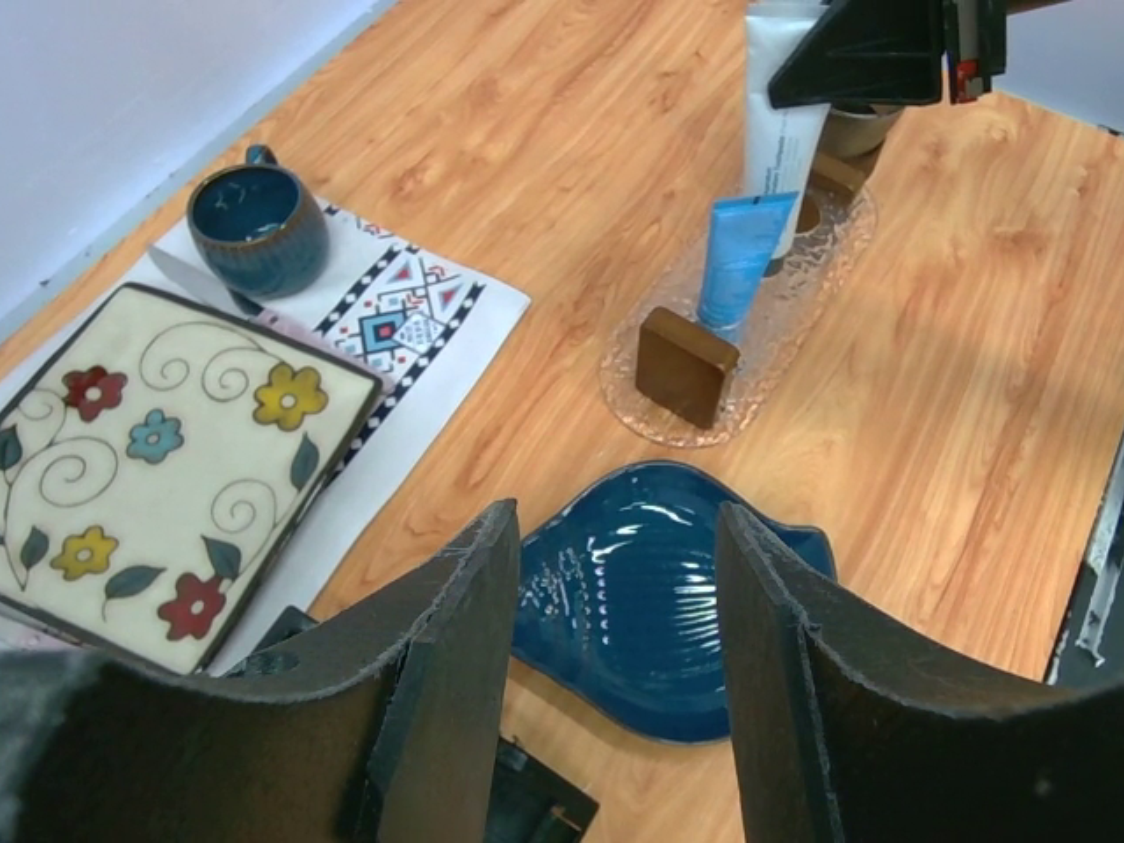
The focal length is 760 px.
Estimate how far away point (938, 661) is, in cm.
7.7
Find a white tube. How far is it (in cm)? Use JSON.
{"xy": [782, 132], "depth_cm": 38.3}
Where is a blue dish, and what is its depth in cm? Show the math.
Pixel: (617, 605)
Edge pixels: (618, 722), (638, 464)
Span in the image = √((638 − 618)² + (722 − 464)²) = 259 px
Actual span ≈ 14.8 cm
Distance from the camera = focal length × actual span / span in the image = 760 × 14.8 / 259 = 43.4 cm
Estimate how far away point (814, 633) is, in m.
0.085
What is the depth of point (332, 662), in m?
0.073
